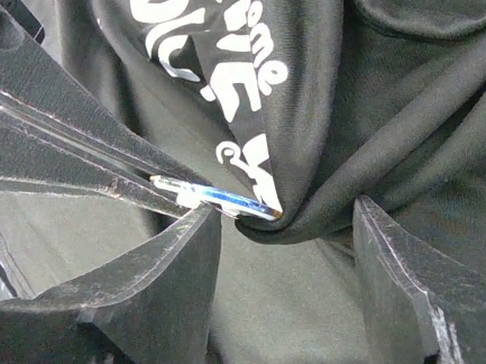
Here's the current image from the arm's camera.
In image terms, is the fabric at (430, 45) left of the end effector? Nope.
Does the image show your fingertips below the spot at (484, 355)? Nope.
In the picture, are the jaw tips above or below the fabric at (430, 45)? The jaw tips appear below the fabric at (430, 45) in the picture.
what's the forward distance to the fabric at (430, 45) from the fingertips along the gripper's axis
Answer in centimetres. The gripper's remaining advance to be level with the fabric at (430, 45) is 4.7 cm.
